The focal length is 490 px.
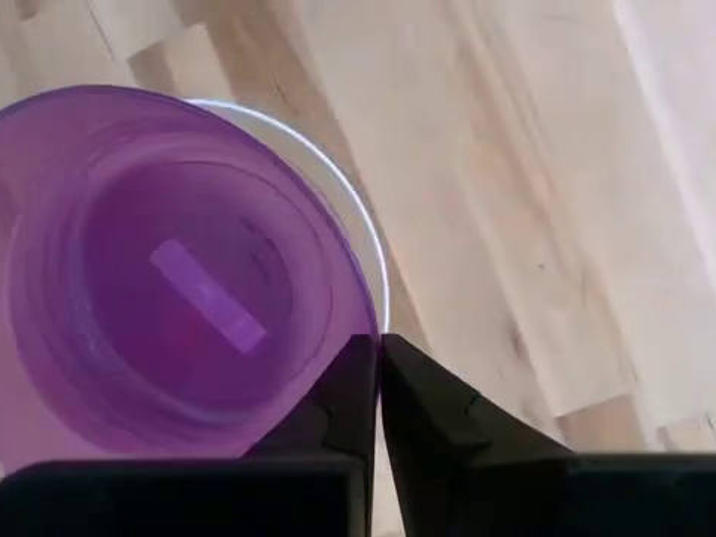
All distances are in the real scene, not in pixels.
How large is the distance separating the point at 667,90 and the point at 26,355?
273mm

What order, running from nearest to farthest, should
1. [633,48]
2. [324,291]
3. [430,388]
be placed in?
[430,388] → [324,291] → [633,48]

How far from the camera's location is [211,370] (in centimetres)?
13.0

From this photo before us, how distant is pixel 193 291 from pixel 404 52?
165 millimetres

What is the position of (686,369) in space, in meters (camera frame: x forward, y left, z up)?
(0.237, -0.156, -0.048)

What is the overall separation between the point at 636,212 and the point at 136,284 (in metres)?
0.219

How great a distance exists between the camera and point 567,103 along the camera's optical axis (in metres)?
0.230

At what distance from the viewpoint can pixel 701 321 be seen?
0.235 meters

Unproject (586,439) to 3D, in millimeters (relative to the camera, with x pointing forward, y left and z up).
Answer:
(242, -112, -84)

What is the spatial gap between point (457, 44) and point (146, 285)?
0.183m

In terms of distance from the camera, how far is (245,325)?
5.05 inches

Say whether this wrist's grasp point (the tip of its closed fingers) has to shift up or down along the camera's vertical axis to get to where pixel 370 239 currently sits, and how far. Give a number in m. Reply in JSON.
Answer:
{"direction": "up", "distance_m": 0.033}

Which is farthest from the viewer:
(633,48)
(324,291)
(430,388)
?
(633,48)

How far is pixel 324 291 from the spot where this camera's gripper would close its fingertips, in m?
0.024

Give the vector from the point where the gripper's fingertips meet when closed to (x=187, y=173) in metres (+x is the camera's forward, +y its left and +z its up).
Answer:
(0.011, 0.048, 0.043)

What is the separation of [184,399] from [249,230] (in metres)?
0.051

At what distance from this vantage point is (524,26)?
228 millimetres

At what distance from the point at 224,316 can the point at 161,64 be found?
0.172 metres

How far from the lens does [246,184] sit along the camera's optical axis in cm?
12.0

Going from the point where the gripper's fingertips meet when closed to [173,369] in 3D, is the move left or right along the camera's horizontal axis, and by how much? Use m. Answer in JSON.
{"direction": "left", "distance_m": 0.056}

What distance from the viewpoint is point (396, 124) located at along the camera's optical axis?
23.5cm

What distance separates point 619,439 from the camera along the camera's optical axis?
24.1cm

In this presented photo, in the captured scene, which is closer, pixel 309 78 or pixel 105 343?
pixel 105 343

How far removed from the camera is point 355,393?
0.245 ft

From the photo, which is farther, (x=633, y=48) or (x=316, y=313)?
(x=633, y=48)

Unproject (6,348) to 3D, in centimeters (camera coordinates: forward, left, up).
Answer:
(12.2, 9.3, -2.1)
